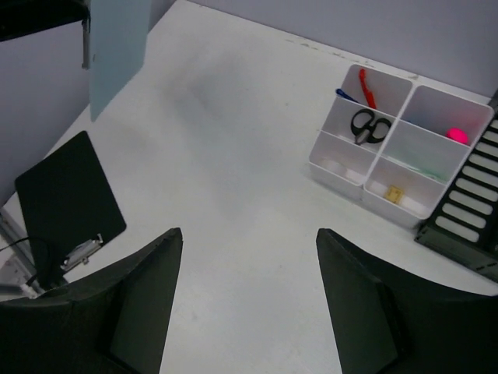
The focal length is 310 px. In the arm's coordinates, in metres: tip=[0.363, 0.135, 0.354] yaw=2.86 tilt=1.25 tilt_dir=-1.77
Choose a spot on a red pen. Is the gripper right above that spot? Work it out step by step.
Red pen: pixel (367, 93)
Where the gripper would land: (312, 292)
Error right in the image ≈ 0.115 m
Error up in the image ≈ 0.271 m
Image right, in the arm's axes = (cos(yaw), sin(yaw)) = (cos(2.86), sin(2.86)) = (-0.961, 0.278)
Image up, in the arm's axes = (-sin(yaw), cos(yaw)) = (-0.278, -0.961)
Move = error right * image right + error up * image up = 0.115 * (-0.961, 0.278) + 0.271 * (-0.278, -0.961) = (-0.186, -0.228) m
Target = tip + move = (0.363, 0.135) + (-0.186, -0.228) = (0.177, -0.093) m
Distance to move = sqrt((-0.186)^2 + (-0.228)^2) = 0.294 m
Lined up (within 0.02 m)? 0.294 >= 0.02, so no
